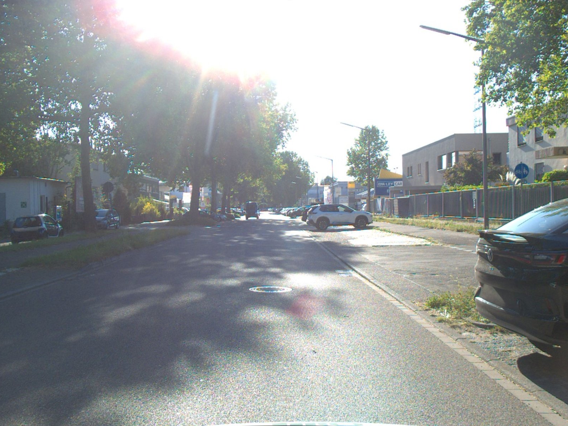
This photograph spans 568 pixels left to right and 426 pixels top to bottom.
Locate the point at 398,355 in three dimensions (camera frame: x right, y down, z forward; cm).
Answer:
(126, 150, 633)

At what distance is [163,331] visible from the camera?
7.40 m

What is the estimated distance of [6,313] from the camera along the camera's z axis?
9.34 meters

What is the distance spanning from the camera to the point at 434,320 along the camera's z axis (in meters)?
8.08

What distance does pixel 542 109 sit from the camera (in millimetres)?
26211

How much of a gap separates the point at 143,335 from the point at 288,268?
27.5 feet

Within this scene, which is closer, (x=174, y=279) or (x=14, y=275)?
(x=174, y=279)

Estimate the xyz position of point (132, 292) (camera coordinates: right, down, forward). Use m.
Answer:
(-2.98, 1.49, 11.31)

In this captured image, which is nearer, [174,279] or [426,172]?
[174,279]

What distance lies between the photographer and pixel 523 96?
25.0m

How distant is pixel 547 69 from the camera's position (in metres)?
8.84

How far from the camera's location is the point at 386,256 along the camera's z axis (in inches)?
708

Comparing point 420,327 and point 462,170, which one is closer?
point 420,327

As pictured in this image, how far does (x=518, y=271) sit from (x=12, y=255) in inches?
671

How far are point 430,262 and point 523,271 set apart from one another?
1037 centimetres

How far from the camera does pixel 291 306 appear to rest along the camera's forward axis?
934 cm

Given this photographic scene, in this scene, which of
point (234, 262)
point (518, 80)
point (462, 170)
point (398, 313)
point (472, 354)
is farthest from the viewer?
point (462, 170)

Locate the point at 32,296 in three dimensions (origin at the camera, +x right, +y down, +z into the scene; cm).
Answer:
(-500, 159, 1146)

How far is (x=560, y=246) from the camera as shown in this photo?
5.22 meters

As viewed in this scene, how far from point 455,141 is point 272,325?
51173 mm

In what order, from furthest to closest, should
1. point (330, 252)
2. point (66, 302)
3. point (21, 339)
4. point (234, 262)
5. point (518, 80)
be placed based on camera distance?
point (518, 80) → point (330, 252) → point (234, 262) → point (66, 302) → point (21, 339)

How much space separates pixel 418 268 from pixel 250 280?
179 inches

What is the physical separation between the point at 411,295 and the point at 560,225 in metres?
5.10
